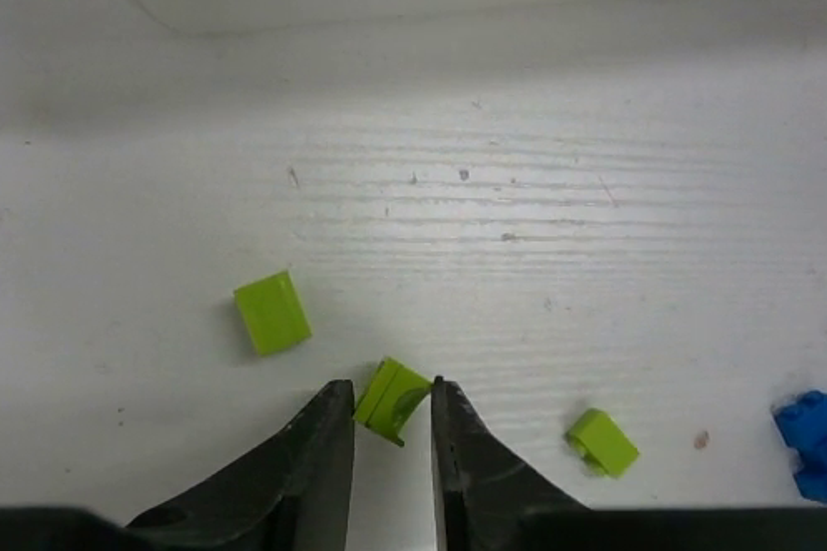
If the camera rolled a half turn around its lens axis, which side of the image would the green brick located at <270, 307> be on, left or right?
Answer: right
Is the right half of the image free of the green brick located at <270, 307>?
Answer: yes
